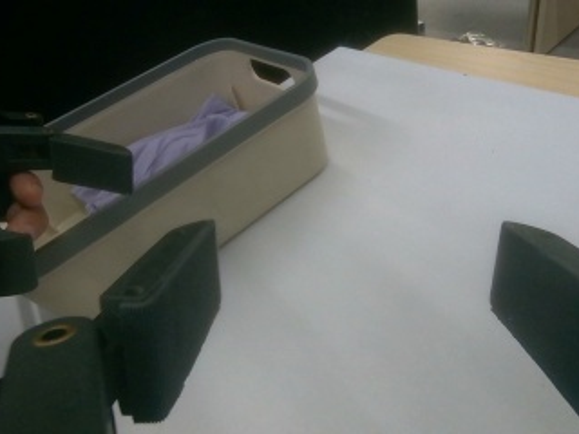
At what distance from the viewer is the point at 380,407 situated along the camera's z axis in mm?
201

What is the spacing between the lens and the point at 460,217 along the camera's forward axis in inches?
10.64

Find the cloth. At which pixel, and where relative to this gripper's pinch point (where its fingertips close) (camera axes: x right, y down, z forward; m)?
(181,140), offset (-0.124, -0.083, 0.290)

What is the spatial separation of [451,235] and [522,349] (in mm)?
87

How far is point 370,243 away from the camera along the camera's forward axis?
0.280 metres

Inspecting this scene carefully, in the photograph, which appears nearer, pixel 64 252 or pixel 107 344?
pixel 107 344

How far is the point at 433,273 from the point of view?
0.246 meters

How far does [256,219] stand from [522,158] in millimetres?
217

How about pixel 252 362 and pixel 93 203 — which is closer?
pixel 252 362

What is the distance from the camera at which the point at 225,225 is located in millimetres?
313

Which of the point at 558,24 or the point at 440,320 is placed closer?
the point at 440,320

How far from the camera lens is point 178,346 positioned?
0.059m

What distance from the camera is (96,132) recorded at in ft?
1.319

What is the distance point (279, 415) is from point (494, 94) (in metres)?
0.334

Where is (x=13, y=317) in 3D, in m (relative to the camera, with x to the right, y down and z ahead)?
(-0.227, 0.083, 0.342)

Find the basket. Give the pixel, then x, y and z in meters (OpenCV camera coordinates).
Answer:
[263, 154], at (-0.019, -0.047, 0.302)

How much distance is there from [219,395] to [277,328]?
51 mm

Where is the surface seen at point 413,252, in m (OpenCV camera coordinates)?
(0.085, 0.024, 0.263)

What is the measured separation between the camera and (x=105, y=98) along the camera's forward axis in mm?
394
